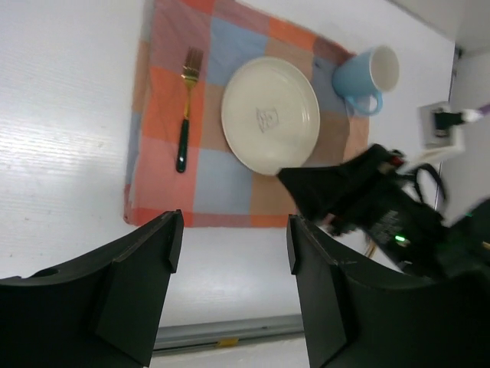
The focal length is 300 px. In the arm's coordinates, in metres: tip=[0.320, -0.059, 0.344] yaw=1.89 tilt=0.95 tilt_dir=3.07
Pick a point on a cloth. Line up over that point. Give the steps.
Cloth: pixel (217, 193)
Spot straight below the gripper: (136, 191)
Offset right in the image ≈ 0.129 m
Offset up in the image ≈ -0.006 m
Image right, in the arm's axes = (cos(yaw), sin(yaw)) = (cos(1.89), sin(1.89)) = (-0.314, 0.949)
Image up, in the arm's axes = (-sin(yaw), cos(yaw)) = (-0.949, -0.314)
Move = offset right × image right + offset up × image up = 0.129 × (-0.314, 0.949) + (-0.006) × (-0.949, -0.314) = (-0.035, 0.124) m
Target = tip + move = (0.320, -0.059) + (-0.035, 0.124) = (0.285, 0.065) m
Distance to move = √((-0.035)² + 0.124²) = 0.129 m
Lined up before the move (within 0.02 m)? 0.129 ≥ 0.02, so no
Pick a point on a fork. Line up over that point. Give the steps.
Fork: pixel (191, 70)
Spot straight below the gripper: (136, 191)
Offset right in the image ≈ 0.080 m
Offset up in the image ≈ 0.184 m
Image right, in the arm's axes = (cos(yaw), sin(yaw)) = (cos(1.89), sin(1.89)) = (-0.314, 0.949)
Image up, in the arm's axes = (-sin(yaw), cos(yaw)) = (-0.949, -0.314)
Move = offset right × image right + offset up × image up = 0.080 × (-0.314, 0.949) + 0.184 × (-0.949, -0.314) = (-0.200, 0.018) m
Target = tip + move = (0.320, -0.059) + (-0.200, 0.018) = (0.120, -0.041) m
Distance to move = √((-0.200)² + 0.018²) = 0.201 m
Lined up before the move (within 0.02 m)? 0.201 ≥ 0.02, so no
